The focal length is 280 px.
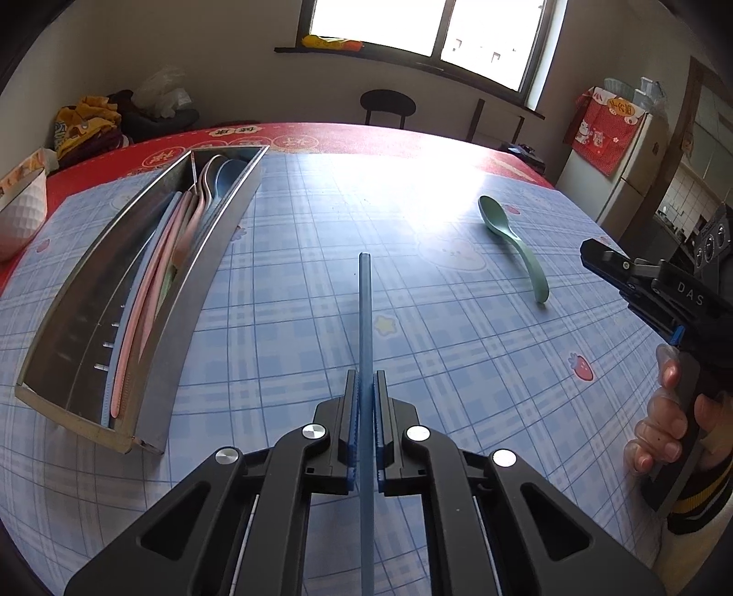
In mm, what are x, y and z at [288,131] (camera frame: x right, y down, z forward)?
(-135, -308, 420)

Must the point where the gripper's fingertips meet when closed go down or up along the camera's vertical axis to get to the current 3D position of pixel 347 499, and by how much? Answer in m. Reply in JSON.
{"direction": "down", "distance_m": 0.050}

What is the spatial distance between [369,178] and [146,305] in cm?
27.0

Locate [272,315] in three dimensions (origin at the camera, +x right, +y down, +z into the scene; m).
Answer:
(-0.054, 0.006, 0.161)

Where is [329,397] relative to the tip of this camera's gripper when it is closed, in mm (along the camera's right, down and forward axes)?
(-17, 11, 4)

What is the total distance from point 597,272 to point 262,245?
0.256 meters

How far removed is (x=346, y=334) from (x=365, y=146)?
1.185ft

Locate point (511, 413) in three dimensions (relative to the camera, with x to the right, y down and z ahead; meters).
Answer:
(0.087, 0.064, 0.141)

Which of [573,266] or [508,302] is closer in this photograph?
[508,302]

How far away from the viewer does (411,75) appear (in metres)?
0.972

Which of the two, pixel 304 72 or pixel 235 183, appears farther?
pixel 304 72

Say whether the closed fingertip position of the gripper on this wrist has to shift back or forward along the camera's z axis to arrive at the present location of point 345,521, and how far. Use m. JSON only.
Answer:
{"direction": "back", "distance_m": 0.036}

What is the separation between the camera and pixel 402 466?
6.9cm

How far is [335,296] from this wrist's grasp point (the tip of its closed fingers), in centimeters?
6.5

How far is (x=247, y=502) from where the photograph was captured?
0.060 meters

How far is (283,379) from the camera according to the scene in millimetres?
136

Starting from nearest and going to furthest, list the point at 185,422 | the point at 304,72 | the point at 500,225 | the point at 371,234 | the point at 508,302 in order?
the point at 185,422, the point at 508,302, the point at 371,234, the point at 500,225, the point at 304,72

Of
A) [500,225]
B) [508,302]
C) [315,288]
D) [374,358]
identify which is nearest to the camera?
[374,358]

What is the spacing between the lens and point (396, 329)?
0.170m

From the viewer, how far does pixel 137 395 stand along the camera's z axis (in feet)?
0.249

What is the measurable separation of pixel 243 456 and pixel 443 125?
157.0 cm

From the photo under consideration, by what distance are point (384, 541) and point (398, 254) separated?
0.634 ft

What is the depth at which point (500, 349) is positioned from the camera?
17.3 cm

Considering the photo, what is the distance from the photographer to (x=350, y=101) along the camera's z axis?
1.016m

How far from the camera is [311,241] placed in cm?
21.3

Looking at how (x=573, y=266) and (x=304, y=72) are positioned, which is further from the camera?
(x=304, y=72)

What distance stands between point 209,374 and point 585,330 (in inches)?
11.71
